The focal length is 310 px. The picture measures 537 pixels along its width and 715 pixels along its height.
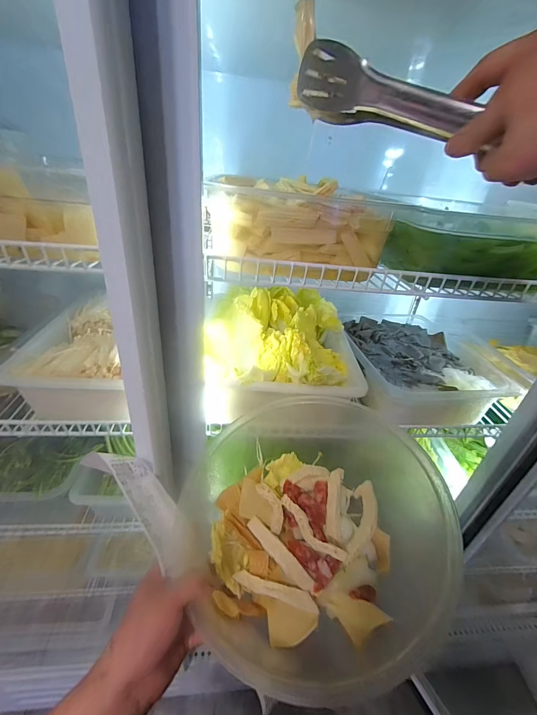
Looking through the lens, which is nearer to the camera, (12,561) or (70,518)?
(70,518)

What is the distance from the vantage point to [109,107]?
0.21 meters

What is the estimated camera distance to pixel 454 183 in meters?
0.74

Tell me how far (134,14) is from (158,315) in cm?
23.6

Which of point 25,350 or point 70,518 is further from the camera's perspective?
point 70,518

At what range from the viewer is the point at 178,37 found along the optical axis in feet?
0.79

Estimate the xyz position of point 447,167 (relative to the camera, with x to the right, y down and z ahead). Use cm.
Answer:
(41.6, -44.1, 72.7)

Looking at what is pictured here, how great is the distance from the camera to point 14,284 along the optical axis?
2.467 ft

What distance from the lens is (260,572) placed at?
1.181 feet

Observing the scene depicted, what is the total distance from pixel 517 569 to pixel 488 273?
114.0cm

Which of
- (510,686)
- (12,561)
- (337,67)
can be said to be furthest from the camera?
(510,686)

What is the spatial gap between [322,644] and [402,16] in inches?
33.91

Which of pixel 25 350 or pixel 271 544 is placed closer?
pixel 271 544

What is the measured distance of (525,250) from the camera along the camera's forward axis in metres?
0.41

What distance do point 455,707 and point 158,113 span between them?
1.90 metres

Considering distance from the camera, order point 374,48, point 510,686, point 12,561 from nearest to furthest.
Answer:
point 374,48, point 12,561, point 510,686

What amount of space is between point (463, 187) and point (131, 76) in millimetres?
792

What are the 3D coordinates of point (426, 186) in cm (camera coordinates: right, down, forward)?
(37.5, -40.6, 74.3)

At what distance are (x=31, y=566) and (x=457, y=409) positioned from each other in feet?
3.46

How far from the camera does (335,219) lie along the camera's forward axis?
14.24 inches

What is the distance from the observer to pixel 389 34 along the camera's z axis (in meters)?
0.48

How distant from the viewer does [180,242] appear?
0.32m

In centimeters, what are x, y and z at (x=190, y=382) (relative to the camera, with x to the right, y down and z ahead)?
(-10.1, 3.2, 40.6)
